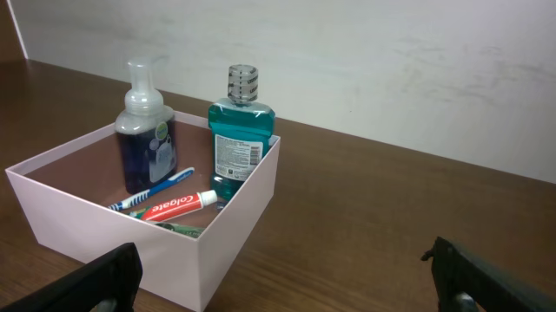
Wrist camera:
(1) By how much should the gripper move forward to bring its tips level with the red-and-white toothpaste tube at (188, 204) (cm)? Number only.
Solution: 21.4
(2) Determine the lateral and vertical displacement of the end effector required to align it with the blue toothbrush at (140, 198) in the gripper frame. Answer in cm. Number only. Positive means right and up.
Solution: -17.2, -12.6
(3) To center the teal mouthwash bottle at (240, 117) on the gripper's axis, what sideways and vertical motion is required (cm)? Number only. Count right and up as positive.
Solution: -4.1, -2.2
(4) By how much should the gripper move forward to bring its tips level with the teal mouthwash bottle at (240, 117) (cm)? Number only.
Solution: 23.2
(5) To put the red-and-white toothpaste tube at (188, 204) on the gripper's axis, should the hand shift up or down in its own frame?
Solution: down
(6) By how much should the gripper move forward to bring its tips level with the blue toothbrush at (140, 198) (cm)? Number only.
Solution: 22.7
